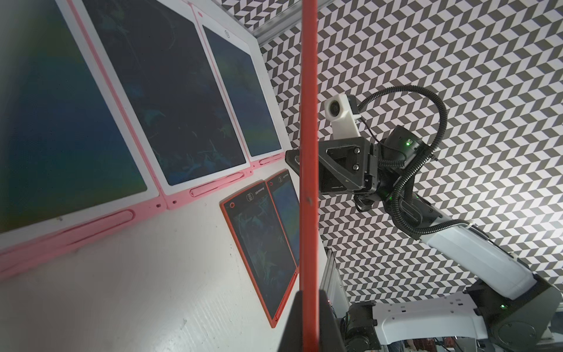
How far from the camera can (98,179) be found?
0.534 ft

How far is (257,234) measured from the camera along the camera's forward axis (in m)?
0.324

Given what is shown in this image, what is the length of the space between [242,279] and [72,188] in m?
0.202

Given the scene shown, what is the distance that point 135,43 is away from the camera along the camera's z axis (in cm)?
22.0

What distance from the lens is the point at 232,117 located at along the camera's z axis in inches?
14.24

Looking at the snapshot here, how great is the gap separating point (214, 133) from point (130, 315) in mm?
228

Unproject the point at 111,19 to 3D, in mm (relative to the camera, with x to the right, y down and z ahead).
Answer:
(-181, -154, 200)

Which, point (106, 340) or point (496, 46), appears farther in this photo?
point (496, 46)

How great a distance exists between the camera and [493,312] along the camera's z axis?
322 mm

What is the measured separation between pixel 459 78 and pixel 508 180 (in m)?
0.304

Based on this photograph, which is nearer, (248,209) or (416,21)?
(248,209)

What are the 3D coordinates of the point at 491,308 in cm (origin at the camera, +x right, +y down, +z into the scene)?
(33.6, 19.8, 32.5)

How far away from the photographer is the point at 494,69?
0.508 m

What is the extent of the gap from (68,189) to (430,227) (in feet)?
1.417

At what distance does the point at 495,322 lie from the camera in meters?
0.318

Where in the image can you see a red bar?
(308, 152)

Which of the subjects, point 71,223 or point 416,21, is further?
point 416,21

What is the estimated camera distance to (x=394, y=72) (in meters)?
0.572
